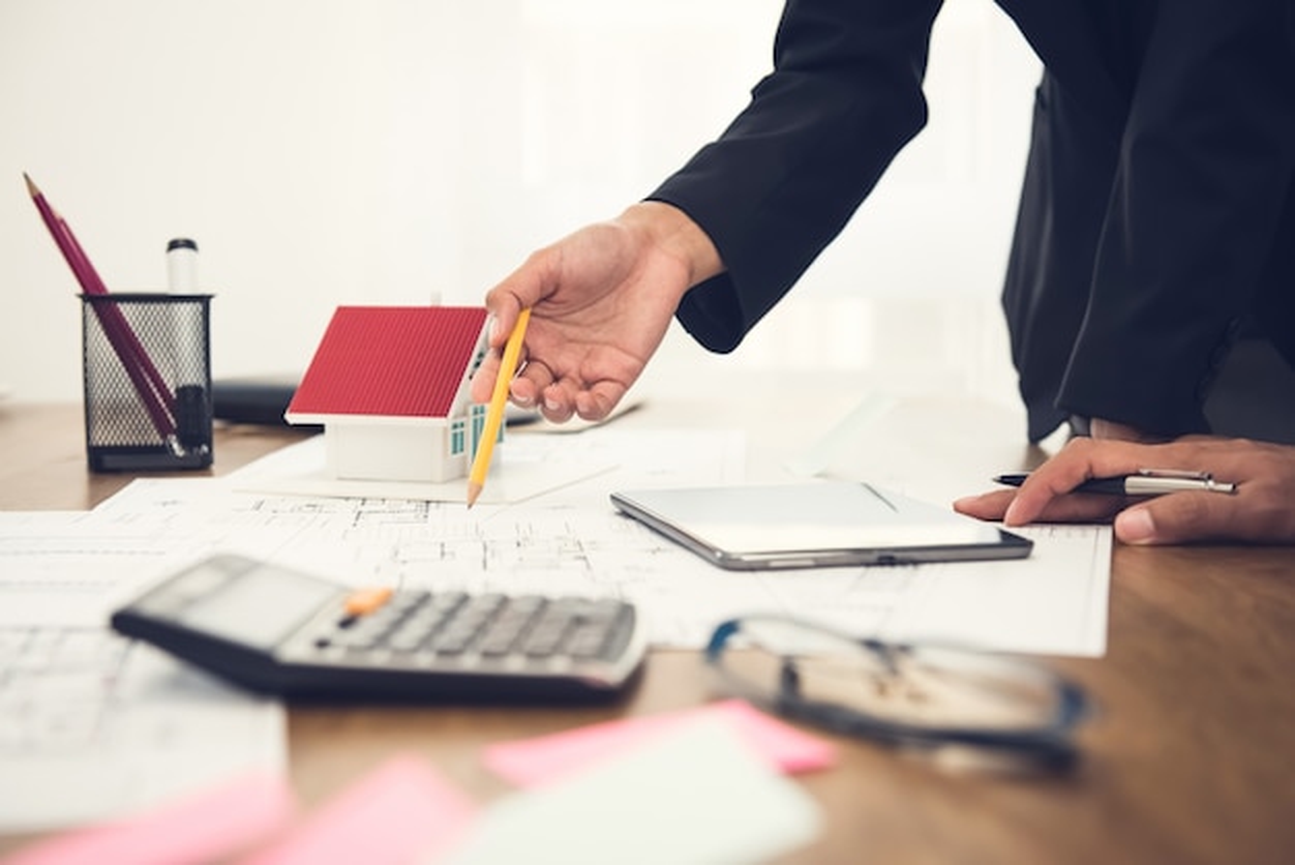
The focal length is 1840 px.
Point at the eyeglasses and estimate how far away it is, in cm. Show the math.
Location: (905, 692)
Edges: (706, 650), (1074, 729)
Size in pixels = √((1074 - 706)² + (729 - 650)²) = 376 px
Real size ≈ 12.5 cm
Depth = focal length · real size / size in pixels = 1840 · 12.5 / 376 = 61.2 cm
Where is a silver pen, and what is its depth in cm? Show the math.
Location: (1142, 483)
Edges: (994, 479), (1236, 485)
Size in pixels = √((1236 - 994)² + (485 - 479)²) = 242 px
Real size ≈ 12.0 cm
Depth = focal length · real size / size in pixels = 1840 · 12.0 / 242 = 91.2 cm
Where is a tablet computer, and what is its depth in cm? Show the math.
Location: (816, 526)
Edges: (613, 501), (1031, 543)
Size in pixels = √((1031 - 613)² + (543 - 501)²) = 420 px
Real size ≈ 19.6 cm
Depth = focal length · real size / size in pixels = 1840 · 19.6 / 420 = 85.9 cm
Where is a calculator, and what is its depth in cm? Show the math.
Location: (385, 636)
Edges: (112, 615), (642, 657)
Size in pixels = √((642 - 112)² + (657 - 615)²) = 532 px
Real size ≈ 18.1 cm
Depth = focal length · real size / size in pixels = 1840 · 18.1 / 532 = 62.6 cm
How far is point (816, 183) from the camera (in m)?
1.137
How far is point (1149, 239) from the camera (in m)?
0.991
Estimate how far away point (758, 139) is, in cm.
111.3
